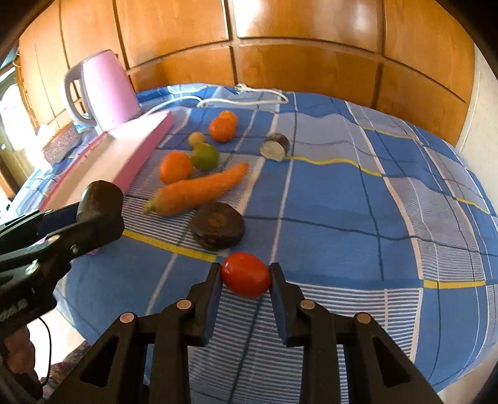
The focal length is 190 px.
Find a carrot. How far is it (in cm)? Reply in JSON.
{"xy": [199, 190], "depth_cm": 17.5}
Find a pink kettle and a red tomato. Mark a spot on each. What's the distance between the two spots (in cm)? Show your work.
Pink kettle: at (106, 90), depth ≈ 29.5 cm
Red tomato: at (247, 275), depth ≈ 10.2 cm
Difference in the image plane ≈ 47.8 cm
Depth difference = 29.5 - 10.2 = 19.3 cm
Total distance = √(difference in the image plane² + depth difference²) = √(47.8² + 19.3²) = 51.5 cm
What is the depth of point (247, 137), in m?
0.27
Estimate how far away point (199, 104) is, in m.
0.34
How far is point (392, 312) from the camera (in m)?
0.10
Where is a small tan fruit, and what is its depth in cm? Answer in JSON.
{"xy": [197, 138], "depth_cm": 25.2}
